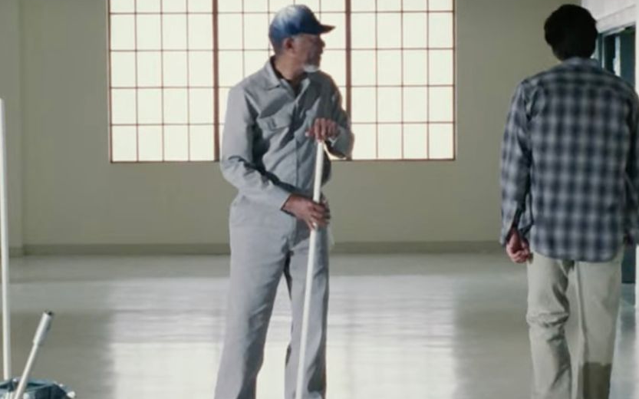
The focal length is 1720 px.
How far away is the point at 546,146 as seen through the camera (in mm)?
5917

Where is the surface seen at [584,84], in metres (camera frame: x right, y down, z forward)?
(0.91, -0.40, 5.92)

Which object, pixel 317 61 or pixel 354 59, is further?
pixel 354 59

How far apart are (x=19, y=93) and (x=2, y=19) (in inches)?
27.7

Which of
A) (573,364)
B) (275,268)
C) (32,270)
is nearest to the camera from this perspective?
(275,268)

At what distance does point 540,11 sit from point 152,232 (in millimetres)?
4211

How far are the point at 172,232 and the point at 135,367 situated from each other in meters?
7.87

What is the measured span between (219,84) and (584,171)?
35.3 feet

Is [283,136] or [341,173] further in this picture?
[341,173]

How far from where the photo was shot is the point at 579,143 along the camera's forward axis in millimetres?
5885

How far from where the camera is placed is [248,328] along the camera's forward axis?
5964mm

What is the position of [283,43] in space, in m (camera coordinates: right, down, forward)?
(-0.12, -0.54, 5.96)

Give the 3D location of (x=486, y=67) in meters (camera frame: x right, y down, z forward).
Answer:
(1.58, -1.24, 16.26)

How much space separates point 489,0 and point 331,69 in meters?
1.64

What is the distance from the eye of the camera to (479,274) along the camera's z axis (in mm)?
13845

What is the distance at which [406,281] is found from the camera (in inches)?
519

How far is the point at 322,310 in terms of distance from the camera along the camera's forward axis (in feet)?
19.5

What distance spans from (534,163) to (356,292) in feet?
20.8

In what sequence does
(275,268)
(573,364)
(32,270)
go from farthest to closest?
1. (32,270)
2. (573,364)
3. (275,268)

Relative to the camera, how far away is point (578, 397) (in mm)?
6114

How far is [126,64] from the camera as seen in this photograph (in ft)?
53.7

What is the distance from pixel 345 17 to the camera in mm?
16354
